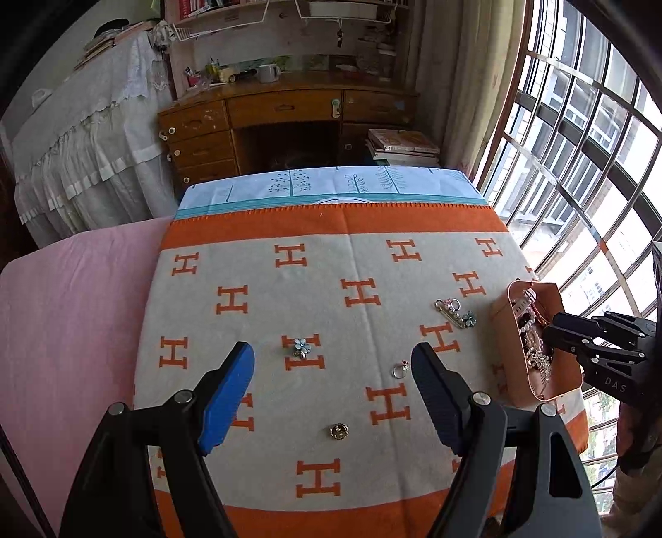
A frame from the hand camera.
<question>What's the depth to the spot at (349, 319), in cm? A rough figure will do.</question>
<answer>32 centimeters.</answer>
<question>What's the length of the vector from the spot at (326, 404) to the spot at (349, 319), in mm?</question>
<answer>110 millimeters.</answer>
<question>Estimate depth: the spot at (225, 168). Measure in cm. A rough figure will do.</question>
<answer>109 centimeters.</answer>
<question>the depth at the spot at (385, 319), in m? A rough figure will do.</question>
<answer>0.32 meters.</answer>
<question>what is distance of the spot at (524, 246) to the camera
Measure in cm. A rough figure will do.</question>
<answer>72 centimeters.</answer>
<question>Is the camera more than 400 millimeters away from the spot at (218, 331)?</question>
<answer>Nope.</answer>
